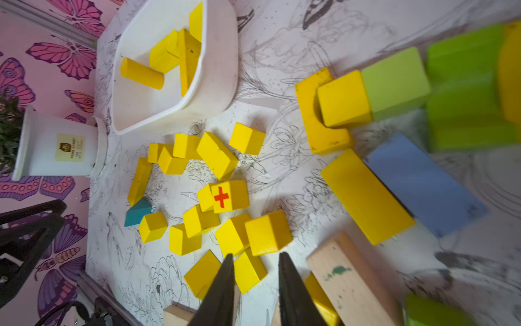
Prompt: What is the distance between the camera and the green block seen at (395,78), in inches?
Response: 4.5 in

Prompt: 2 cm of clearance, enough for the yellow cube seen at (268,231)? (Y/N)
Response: N

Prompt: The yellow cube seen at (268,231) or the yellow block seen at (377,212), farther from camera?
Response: the yellow cube

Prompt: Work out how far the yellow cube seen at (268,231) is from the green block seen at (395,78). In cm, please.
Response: 13.8 cm

